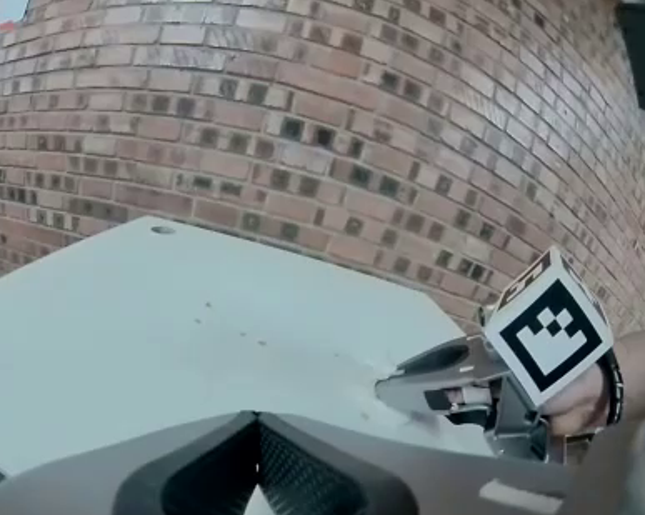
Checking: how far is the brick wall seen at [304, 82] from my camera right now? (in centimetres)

53.7 centimeters

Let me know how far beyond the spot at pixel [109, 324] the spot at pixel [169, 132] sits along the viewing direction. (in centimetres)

32.9 centimeters

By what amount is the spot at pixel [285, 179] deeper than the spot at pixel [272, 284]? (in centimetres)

17.7 centimeters

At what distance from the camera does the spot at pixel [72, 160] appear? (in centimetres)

46.5 centimeters

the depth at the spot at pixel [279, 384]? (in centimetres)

21.3 centimeters

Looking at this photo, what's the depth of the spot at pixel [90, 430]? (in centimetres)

9.2 centimeters

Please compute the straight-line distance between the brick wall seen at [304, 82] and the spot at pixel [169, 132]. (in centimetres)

34.1 centimeters

